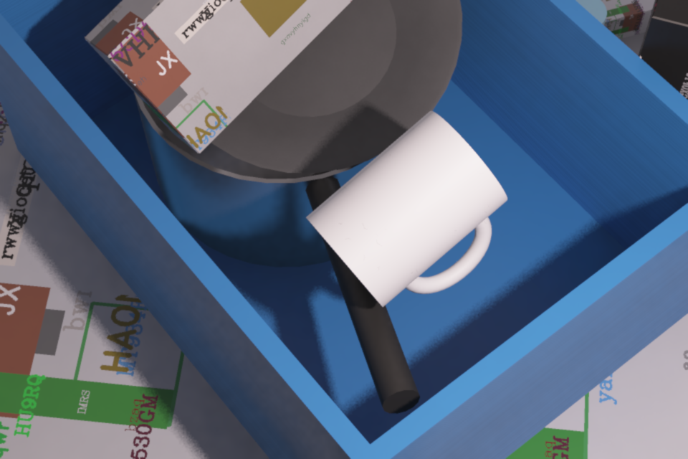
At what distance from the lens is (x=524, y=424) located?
0.872 m

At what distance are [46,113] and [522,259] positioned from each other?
1.116 feet

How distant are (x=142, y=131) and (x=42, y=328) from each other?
0.554 ft

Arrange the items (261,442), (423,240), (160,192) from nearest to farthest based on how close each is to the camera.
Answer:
(423,240), (261,442), (160,192)

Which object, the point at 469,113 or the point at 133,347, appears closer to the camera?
the point at 133,347

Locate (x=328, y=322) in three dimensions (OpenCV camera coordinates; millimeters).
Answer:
(-10, 63, 951)

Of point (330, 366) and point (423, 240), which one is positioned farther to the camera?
point (330, 366)

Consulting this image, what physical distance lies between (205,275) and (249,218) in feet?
0.462

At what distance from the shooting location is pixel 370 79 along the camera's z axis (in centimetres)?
90.7

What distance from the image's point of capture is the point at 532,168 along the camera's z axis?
1013 millimetres

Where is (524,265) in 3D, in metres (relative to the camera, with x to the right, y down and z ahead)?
(0.126, 0.025, 0.973)

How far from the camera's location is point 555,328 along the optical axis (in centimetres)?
76.3

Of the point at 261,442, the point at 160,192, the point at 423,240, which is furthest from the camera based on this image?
the point at 160,192

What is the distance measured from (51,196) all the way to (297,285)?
0.192 m

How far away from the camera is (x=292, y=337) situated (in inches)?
37.21

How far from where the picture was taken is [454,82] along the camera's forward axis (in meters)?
1.051

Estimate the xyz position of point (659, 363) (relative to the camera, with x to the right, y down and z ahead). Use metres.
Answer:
(0.212, 0.090, 0.939)

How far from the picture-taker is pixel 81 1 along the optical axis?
3.057ft

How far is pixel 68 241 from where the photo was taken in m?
0.986

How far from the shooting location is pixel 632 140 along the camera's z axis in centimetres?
89.2

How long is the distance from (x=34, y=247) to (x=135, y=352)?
112 mm

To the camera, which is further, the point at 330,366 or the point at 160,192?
the point at 160,192

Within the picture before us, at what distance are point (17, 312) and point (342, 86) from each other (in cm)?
27.3
